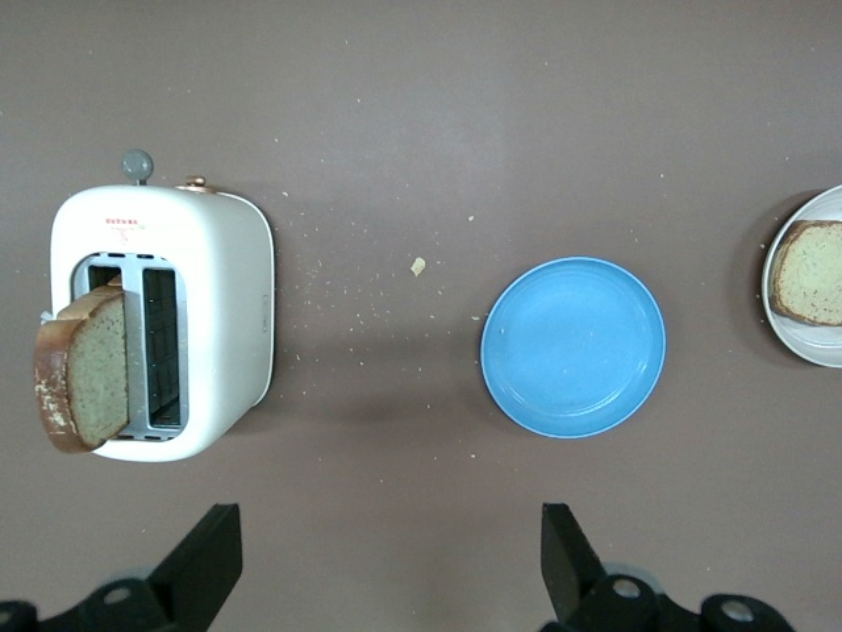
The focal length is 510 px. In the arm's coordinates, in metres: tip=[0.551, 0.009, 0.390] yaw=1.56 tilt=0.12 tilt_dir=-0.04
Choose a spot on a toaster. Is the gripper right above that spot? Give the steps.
Toaster: pixel (188, 249)
Where the gripper would land: (417, 304)
Gap right in the picture ≈ -0.168 m
Gap up in the picture ≈ 0.073 m
Picture right, in the arm's axes = (cos(yaw), sin(yaw)) = (cos(1.56), sin(1.56)) = (0.011, 1.000)
Picture up, in the arm's axes = (-sin(yaw), cos(yaw)) = (-1.000, 0.011)
Move = gap right · picture right + gap up · picture up = -0.168 · (0.011, 1.000) + 0.073 · (-1.000, 0.011) = (-0.075, -0.167) m
Target = tip + move = (0.551, 0.009) + (-0.075, -0.167) = (0.476, -0.158) m
Length of the move = √((-0.075)² + (-0.167)²) = 0.183 m
Lined up (within 0.02 m)? 0.183 ≥ 0.02, so no
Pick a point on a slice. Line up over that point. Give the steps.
Slice: pixel (80, 348)
Where the gripper would land: (417, 304)
Gap right in the picture ≈ -0.221 m
Gap up in the picture ≈ 0.012 m (as if seen from straight overhead; perspective puts the point's pixel below the landing spot)
Picture right, in the arm's axes = (cos(yaw), sin(yaw)) = (cos(1.56), sin(1.56)) = (0.011, 1.000)
Picture up, in the arm's axes = (-sin(yaw), cos(yaw)) = (-1.000, 0.011)
Move = gap right · picture right + gap up · picture up = -0.221 · (0.011, 1.000) + 0.012 · (-1.000, 0.011) = (-0.014, -0.221) m
Target = tip + move = (0.551, 0.009) + (-0.014, -0.221) = (0.537, -0.212) m
Length of the move = √((-0.014)² + (-0.221)²) = 0.221 m
Lined up to begin with (within 0.02 m)? 0.221 ≥ 0.02, so no
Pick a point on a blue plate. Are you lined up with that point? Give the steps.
Blue plate: pixel (574, 336)
Where the gripper would land: (417, 304)
Gap right in the picture ≈ 0.171 m
Gap up in the picture ≈ -0.037 m
Picture right, in the arm's axes = (cos(yaw), sin(yaw)) = (cos(1.56), sin(1.56)) = (0.011, 1.000)
Picture up, in the arm's axes = (-sin(yaw), cos(yaw)) = (-1.000, 0.011)
Move = gap right · picture right + gap up · picture up = 0.171 · (0.011, 1.000) + (-0.037) · (-1.000, 0.011) = (0.039, 0.171) m
Target = tip + move = (0.551, 0.009) + (0.039, 0.171) = (0.590, 0.180) m
Length of the move = √(0.039² + 0.171²) = 0.175 m
Lined up (within 0.02 m)? 0.175 ≥ 0.02, so no
